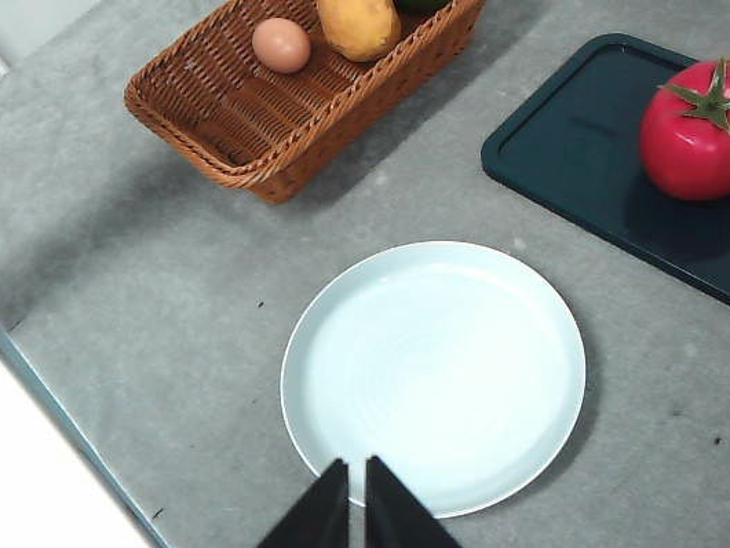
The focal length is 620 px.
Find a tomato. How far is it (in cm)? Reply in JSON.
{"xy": [711, 127], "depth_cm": 35.4}
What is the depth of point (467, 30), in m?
0.513
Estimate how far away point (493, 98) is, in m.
0.496
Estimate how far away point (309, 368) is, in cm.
40.9
